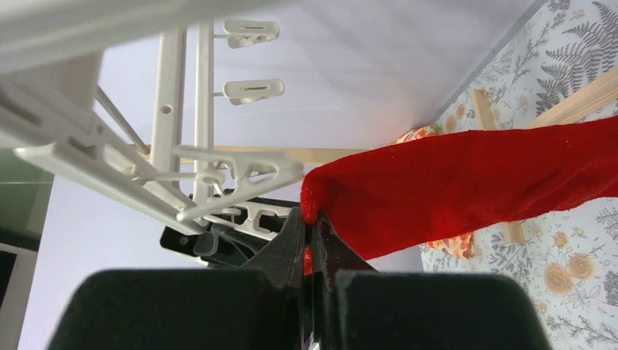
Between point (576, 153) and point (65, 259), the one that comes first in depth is point (576, 153).
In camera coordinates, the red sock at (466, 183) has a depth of 6.7 in.
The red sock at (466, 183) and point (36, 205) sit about 106.7 in from each other.
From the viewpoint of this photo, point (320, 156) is 19.0 in away.
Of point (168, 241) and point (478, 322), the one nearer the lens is point (478, 322).
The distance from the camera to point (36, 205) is 81.7 in.
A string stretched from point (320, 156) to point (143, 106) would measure 16.9 in.
